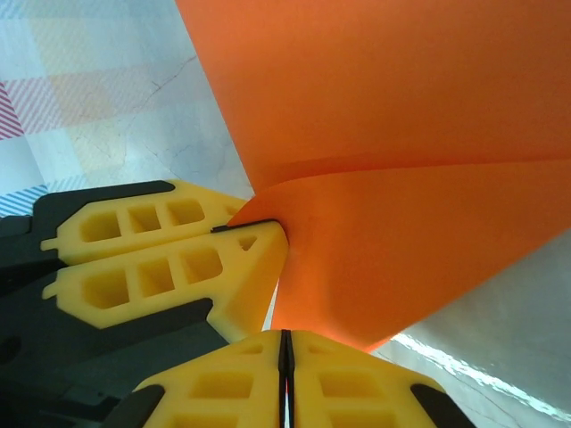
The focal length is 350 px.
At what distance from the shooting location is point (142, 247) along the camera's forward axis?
0.314 feet

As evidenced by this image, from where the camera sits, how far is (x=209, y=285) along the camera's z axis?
8.8cm

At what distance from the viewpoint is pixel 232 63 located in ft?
0.341

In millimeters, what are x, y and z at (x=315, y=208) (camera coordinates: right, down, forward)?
(9, -2, 98)

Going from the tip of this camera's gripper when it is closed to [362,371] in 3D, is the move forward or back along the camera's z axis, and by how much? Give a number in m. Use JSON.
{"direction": "back", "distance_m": 0.025}

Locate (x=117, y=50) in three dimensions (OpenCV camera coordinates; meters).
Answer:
(-0.080, -0.080, 0.169)

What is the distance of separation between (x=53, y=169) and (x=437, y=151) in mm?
523

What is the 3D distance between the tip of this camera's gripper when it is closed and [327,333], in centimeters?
1.9

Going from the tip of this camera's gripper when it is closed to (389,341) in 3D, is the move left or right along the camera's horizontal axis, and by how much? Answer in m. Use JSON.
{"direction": "right", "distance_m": 0.030}

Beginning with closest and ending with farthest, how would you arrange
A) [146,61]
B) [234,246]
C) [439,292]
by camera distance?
[439,292]
[234,246]
[146,61]

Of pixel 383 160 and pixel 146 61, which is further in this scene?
pixel 146 61

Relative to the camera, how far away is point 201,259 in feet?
0.321

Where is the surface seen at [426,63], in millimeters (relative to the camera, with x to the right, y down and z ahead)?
(28, -29, 66)

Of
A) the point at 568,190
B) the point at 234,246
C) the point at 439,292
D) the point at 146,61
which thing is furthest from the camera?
the point at 146,61

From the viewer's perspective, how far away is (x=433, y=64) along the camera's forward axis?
65 mm

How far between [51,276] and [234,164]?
6.8 cm

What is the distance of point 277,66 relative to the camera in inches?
3.66

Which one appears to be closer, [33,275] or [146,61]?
[33,275]

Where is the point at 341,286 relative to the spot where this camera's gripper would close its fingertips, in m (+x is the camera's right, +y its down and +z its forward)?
(0.015, -0.015, 0.006)

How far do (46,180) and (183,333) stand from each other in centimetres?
60.0

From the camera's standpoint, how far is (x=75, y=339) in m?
0.075

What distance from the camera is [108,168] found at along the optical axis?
25.7 cm

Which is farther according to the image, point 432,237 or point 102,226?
point 102,226

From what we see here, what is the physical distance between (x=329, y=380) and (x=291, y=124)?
0.065m

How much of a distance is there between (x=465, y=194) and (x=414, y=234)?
0.014 m

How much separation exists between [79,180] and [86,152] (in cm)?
8.4

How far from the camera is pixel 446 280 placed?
0.248ft
